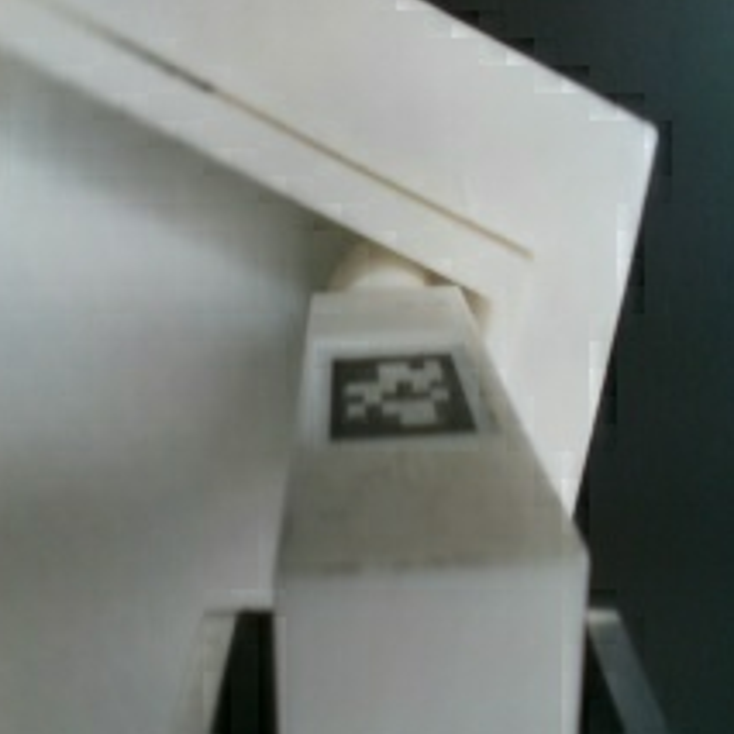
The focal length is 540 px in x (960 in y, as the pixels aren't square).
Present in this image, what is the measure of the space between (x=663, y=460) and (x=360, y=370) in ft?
0.344

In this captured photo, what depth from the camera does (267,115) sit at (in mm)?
110

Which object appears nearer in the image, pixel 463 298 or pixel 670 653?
pixel 463 298

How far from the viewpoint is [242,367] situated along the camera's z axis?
0.146 meters

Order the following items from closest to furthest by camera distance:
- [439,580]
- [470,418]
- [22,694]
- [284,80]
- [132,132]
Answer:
[439,580], [470,418], [284,80], [132,132], [22,694]

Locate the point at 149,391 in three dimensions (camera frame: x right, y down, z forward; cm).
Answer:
(-5.8, 0.4, 14.6)

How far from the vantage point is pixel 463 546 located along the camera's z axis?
63mm

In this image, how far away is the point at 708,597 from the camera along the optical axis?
0.160 metres

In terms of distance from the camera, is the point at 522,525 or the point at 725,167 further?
the point at 725,167

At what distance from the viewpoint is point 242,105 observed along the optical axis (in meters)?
0.109

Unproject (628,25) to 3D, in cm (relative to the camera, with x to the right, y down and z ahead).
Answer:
(6.5, -4.7, 13.4)

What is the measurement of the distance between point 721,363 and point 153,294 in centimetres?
15.3

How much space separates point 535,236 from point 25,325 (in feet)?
0.418

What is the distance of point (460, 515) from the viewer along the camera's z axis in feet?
0.219

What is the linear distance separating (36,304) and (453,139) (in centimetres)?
10.9

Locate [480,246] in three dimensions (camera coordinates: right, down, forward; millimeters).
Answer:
(24, -14, 113)

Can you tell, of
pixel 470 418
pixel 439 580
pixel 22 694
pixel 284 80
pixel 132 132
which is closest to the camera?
pixel 439 580

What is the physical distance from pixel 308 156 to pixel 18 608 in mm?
117

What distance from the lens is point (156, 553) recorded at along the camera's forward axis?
0.505 feet

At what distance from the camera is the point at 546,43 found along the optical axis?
13.5cm

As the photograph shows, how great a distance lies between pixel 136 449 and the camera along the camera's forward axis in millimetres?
149

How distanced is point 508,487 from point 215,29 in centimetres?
7.6

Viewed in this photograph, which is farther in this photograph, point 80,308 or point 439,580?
point 80,308
